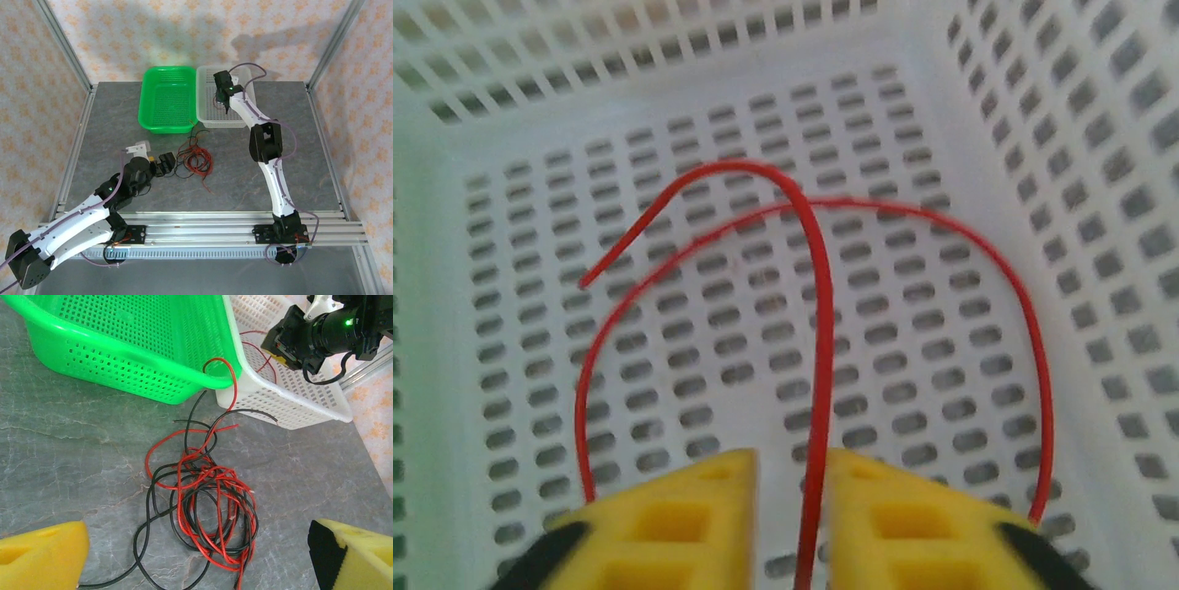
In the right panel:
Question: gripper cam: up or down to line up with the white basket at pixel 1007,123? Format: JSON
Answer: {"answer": "up"}

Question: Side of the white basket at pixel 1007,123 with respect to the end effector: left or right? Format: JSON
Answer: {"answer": "right"}

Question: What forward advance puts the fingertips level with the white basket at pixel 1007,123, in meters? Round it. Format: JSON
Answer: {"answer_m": 0.09}

